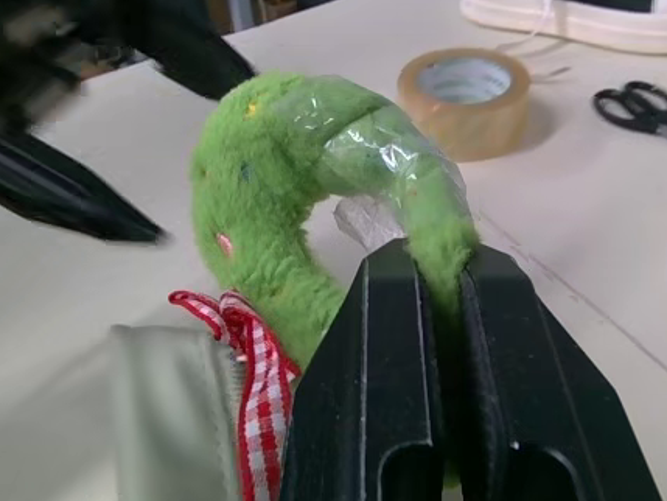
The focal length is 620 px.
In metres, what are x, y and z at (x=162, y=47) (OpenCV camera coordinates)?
(-0.064, -0.076, 0.229)

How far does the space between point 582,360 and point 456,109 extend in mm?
386

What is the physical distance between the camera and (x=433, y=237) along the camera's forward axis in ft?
0.289

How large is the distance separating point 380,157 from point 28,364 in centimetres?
33.3

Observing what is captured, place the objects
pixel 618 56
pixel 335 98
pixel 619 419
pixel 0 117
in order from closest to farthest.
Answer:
pixel 619 419 < pixel 335 98 < pixel 0 117 < pixel 618 56

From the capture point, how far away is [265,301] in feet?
0.371

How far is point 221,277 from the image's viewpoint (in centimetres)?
11.9

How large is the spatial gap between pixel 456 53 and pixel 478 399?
46.7cm

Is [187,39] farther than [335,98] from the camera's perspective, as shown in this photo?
Yes

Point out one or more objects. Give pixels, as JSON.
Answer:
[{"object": "red-and-white checked ribbon", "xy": [249, 392]}]

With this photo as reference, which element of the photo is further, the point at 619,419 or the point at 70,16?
the point at 70,16

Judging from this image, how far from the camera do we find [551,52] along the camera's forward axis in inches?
21.68

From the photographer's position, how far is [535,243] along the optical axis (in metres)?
0.389

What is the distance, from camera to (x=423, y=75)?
1.550 feet

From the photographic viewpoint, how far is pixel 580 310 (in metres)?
0.347

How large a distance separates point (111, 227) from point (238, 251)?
7.4 centimetres

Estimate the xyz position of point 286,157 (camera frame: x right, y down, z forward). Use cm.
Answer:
(-0.8, -1.7, 11.3)

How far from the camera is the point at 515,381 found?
2.46 inches
